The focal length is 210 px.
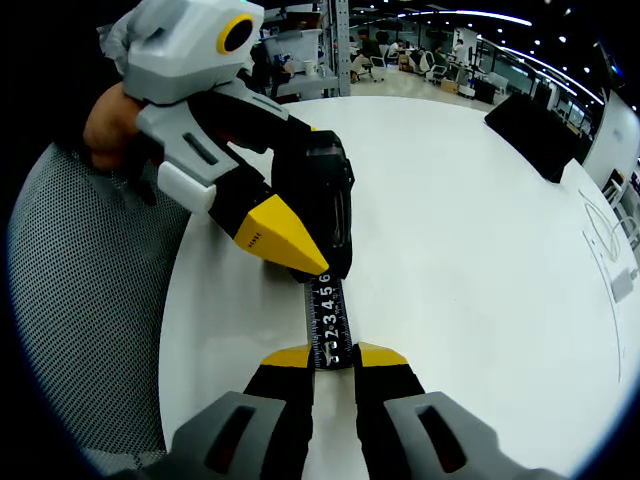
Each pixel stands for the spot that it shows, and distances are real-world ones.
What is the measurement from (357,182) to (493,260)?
15.7cm

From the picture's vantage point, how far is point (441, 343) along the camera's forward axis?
0.119m

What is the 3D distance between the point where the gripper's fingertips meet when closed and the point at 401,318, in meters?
0.048

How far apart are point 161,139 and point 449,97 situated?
4.230m

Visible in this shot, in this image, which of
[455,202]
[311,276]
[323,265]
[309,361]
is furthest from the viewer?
[455,202]

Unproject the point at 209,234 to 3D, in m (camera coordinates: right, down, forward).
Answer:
(-0.118, -0.011, 0.188)

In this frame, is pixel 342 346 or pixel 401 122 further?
pixel 401 122

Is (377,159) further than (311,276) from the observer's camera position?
Yes

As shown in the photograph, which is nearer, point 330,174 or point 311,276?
point 330,174

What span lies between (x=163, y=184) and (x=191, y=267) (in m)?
0.114

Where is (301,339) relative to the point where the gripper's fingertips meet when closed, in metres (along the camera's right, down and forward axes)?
(-0.022, 0.000, 0.004)

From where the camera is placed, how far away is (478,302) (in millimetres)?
131

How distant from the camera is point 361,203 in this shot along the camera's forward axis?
0.196m

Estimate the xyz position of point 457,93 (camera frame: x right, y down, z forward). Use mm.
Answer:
(2571, -3020, 2804)

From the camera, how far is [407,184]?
209 millimetres

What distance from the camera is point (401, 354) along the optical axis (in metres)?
0.119

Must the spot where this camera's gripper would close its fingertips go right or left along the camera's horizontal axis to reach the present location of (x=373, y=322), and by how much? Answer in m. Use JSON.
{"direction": "right", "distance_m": 0.026}

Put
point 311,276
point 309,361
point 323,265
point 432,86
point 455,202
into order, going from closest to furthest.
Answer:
point 309,361 → point 323,265 → point 311,276 → point 455,202 → point 432,86

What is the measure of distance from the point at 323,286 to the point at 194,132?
0.396ft

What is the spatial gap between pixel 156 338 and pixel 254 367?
0.381 ft

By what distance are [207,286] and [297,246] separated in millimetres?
108

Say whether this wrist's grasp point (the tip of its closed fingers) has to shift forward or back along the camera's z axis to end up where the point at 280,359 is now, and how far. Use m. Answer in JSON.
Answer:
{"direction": "back", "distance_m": 0.040}

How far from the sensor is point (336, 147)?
0.109 metres

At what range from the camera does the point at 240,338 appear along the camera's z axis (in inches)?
5.15

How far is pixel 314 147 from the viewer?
0.355 feet

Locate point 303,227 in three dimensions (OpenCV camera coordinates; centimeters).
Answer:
(-1.2, -0.9, 10.5)

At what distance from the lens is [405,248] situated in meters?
0.164
